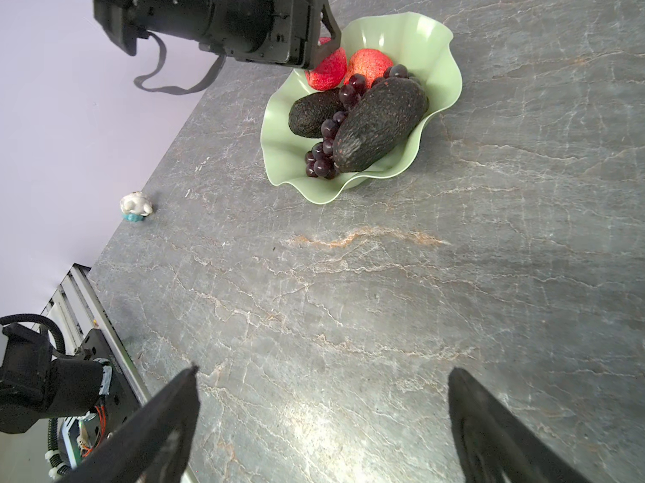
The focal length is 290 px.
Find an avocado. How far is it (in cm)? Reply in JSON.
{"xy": [381, 121], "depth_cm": 23.7}
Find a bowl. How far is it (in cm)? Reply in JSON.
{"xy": [412, 38], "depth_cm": 30.7}
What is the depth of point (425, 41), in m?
0.29
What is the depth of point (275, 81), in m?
0.51
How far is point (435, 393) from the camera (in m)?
0.22
